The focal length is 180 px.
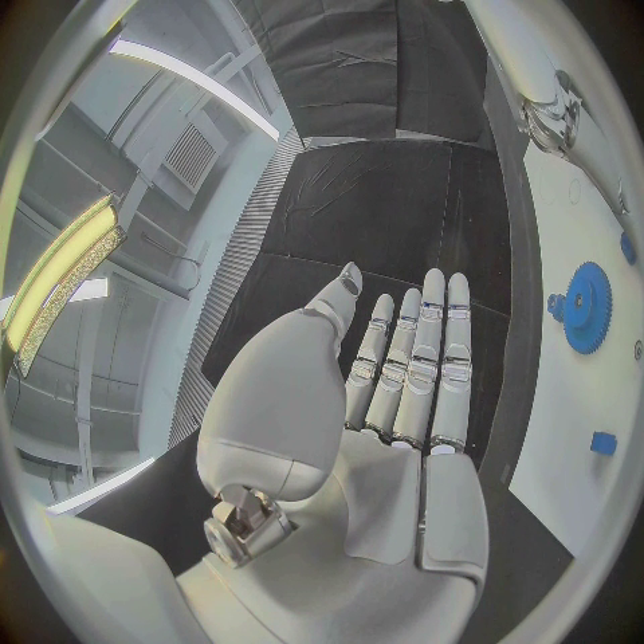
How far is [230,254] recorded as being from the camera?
136.2cm

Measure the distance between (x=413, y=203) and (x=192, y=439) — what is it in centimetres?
138.3

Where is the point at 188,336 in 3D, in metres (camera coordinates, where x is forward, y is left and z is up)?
(1.361, 1.220, -0.085)

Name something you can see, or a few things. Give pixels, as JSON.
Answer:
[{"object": "blue gear", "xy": [585, 305]}]

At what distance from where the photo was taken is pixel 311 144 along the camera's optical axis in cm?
117.7

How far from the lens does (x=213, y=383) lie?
0.934 metres

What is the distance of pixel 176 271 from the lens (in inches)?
65.14

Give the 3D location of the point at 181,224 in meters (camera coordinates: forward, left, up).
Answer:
(1.679, 1.732, 0.967)

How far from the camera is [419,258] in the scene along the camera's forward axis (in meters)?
0.684

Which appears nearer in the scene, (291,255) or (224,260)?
(291,255)

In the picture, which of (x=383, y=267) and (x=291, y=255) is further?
(x=291, y=255)

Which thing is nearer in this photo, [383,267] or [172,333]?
[383,267]

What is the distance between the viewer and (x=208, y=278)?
4.625 feet

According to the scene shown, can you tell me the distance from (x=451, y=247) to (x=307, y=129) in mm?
1218

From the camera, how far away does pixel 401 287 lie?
0.694 meters

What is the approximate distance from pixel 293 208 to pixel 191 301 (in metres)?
1.204

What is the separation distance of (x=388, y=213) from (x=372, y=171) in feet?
0.969

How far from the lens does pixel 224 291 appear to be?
1.279 metres
